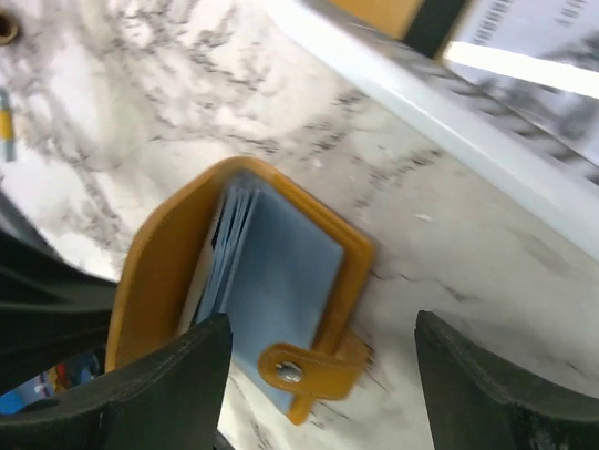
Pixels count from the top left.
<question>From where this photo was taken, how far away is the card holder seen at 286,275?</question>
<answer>174 mm</answer>
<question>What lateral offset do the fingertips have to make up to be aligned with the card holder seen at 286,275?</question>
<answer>Left 15 mm</answer>
